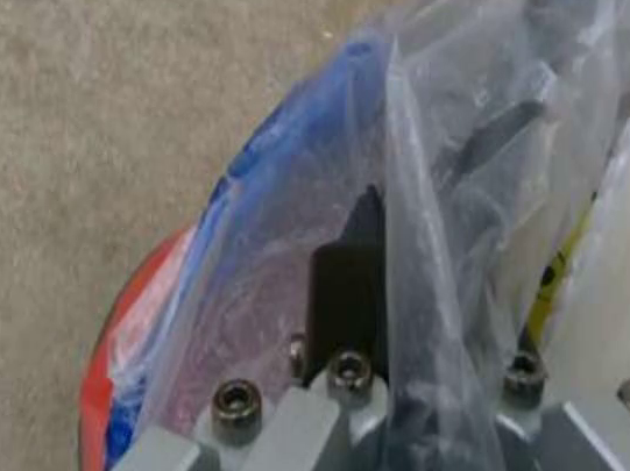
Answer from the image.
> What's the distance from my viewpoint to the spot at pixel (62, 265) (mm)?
It's roughly 494 mm from the lens.
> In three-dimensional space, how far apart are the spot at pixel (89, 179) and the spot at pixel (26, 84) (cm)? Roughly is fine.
I'd say 9 cm.
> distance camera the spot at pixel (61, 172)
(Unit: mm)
Depth: 523 mm.
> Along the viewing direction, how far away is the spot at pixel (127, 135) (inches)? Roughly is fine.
Roughly 22 in.
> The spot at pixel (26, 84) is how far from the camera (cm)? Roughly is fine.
It's about 54 cm away.
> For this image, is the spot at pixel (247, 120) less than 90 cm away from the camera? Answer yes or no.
yes
